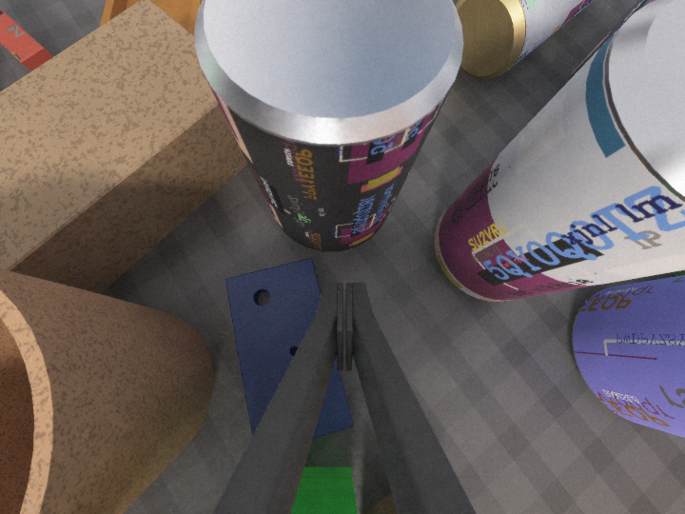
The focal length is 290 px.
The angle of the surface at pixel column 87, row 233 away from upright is 0°.
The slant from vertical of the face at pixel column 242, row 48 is 90°.
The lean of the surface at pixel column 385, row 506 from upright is 0°.
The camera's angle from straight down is 14°.
